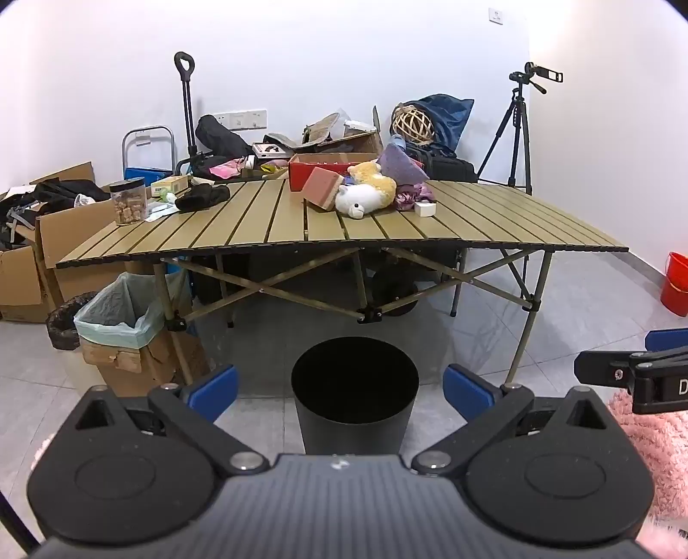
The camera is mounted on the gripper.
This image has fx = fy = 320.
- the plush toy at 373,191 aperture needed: 8.0 cm
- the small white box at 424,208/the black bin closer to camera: the small white box
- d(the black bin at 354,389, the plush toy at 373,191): 40.9 cm
